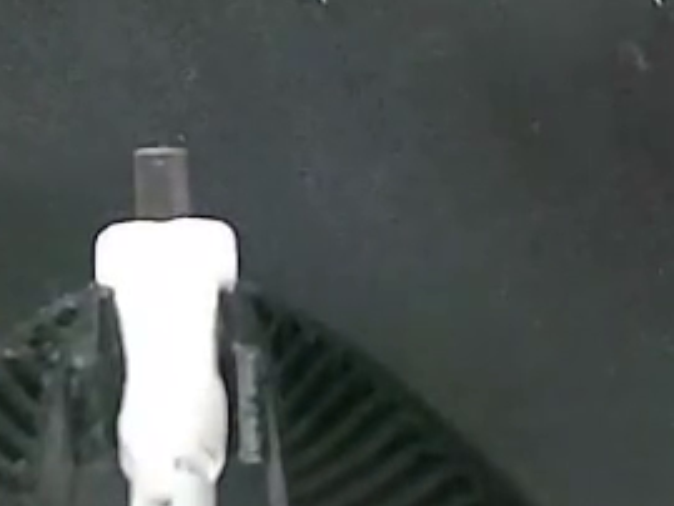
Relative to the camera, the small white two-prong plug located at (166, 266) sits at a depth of 136 millimeters.
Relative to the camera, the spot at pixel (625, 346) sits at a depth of 237 millimeters.
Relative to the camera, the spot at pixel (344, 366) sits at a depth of 118 millimeters.
